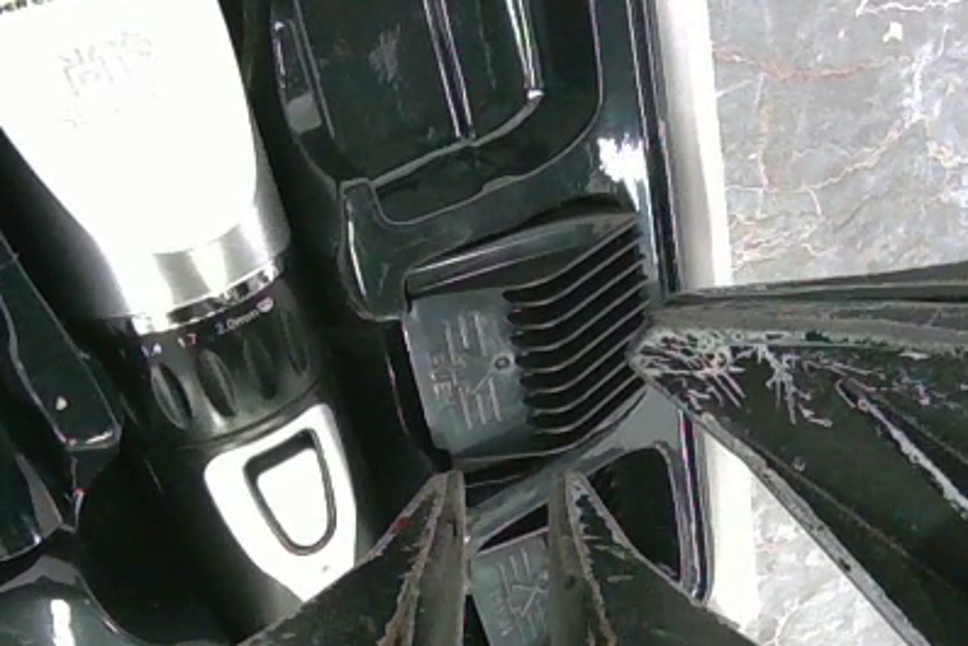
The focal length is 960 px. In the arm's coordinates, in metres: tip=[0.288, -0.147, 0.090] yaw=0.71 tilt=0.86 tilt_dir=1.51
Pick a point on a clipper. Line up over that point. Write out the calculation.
Clipper: at (71, 10)
Going straight down, the gripper lands at: (377, 425)
Error right in the picture ≈ -0.044 m
Error up in the picture ≈ 0.070 m
Picture right, in the arm's axes = (cos(yaw), sin(yaw)) = (cos(0.71), sin(0.71)) = (0.758, 0.652)
Picture up, in the arm's axes = (-sin(yaw), cos(yaw)) = (-0.652, 0.758)
Move = error right × picture right + error up × picture up = -0.044 × (0.758, 0.652) + 0.070 × (-0.652, 0.758) = (-0.079, 0.024) m
Goal = tip + move = (0.288, -0.147) + (-0.079, 0.024) = (0.209, -0.123) m
Distance to move = √((-0.079)² + 0.024²) = 0.083 m
Already lined up (within 0.02 m)? 0.083 ≥ 0.02, so no
